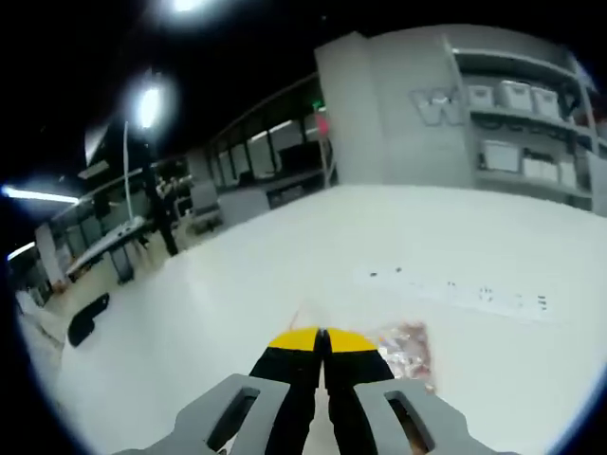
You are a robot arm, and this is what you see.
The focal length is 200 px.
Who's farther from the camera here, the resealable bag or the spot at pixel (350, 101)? spot at pixel (350, 101)
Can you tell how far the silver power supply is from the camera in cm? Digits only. Can't see any silver power supply
